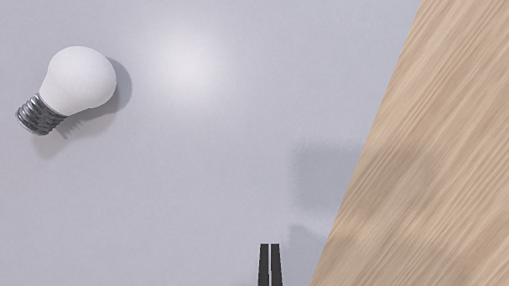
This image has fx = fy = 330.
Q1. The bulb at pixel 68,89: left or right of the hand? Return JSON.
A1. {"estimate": "left"}

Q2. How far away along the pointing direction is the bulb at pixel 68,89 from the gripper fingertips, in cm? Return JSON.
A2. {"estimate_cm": 3}

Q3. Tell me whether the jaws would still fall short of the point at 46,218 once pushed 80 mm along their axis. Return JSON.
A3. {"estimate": false}

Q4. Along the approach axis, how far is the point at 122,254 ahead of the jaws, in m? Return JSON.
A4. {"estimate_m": 0.06}

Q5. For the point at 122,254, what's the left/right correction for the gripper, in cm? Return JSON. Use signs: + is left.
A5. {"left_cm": 8}

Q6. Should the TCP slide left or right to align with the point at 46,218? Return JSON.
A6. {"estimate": "left"}

